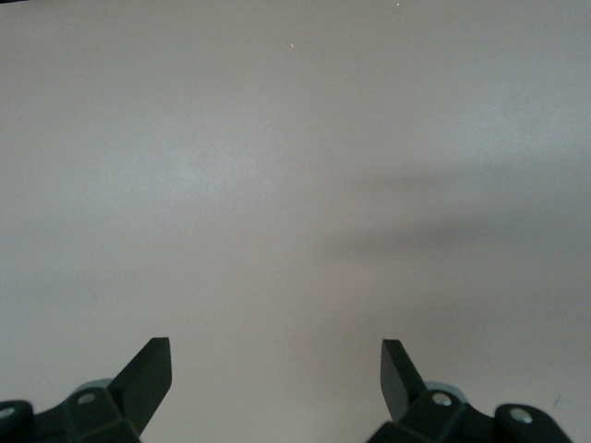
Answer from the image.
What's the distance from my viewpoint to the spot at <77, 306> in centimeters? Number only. 58.1
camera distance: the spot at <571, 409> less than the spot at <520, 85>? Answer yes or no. no
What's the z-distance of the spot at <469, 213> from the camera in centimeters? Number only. 51.9
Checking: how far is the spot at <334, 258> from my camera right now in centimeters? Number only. 54.3
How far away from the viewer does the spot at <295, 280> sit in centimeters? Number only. 55.2
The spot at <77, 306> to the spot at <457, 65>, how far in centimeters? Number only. 68.6
